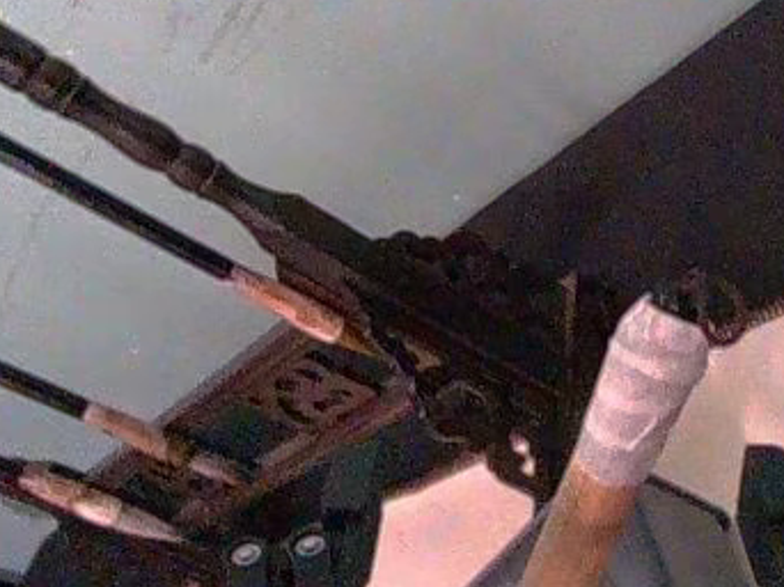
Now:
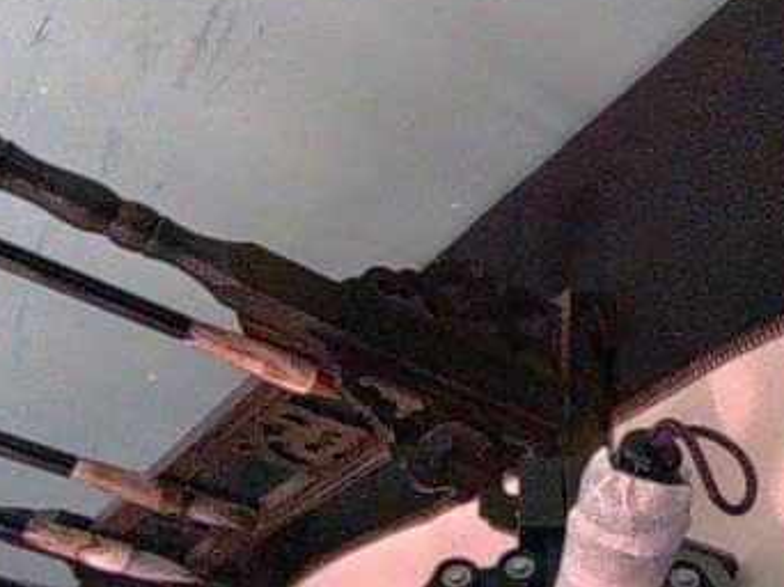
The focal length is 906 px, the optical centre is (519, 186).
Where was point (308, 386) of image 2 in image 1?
[336, 335]
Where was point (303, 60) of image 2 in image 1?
[328, 44]
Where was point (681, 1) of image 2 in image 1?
[693, 15]
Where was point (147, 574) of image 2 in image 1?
[135, 530]
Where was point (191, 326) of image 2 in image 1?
[233, 268]
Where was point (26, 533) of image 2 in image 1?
[21, 478]
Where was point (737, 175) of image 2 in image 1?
[739, 175]
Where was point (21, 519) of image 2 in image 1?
[15, 465]
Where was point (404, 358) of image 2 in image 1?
[426, 316]
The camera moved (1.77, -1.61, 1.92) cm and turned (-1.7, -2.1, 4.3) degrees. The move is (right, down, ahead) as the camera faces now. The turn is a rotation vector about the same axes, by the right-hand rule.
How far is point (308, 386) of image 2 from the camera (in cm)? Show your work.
In image 1: (336, 335)
Lens distortion: small
Corrected for the turn = (336, 335) rotated by (1.7, 2.1, -4.3) degrees = (382, 319)
Disparity in x = 382 - 308 = 74 px
Pixels from centre = 382 - 519 = -137 px
Depth = (focal length * move right - pixels from centre * move ahead) / disparity = (906 * 1.77 - (-137) * 1.92) / 74 = (1603.62 - (-263.04)) / 74 = 1866.66 / 74 = 25.2 cm
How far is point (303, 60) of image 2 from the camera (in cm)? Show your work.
In image 1: (328, 44)
Lens distortion: small
Corrected for the turn = (328, 44) rotated by (1.7, 2.1, -4.3) degrees = (351, 31)
Disparity in x = 351 - 303 = 48 px
Pixels from centre = 351 - 519 = -168 px
Depth = (focal length * move right - pixels from centre * move ahead) / disparity = (906 * 1.77 - (-168) * 1.92) / 48 = (1603.62 - (-322.56)) / 48 = 1926.18 / 48 = 40.1 cm
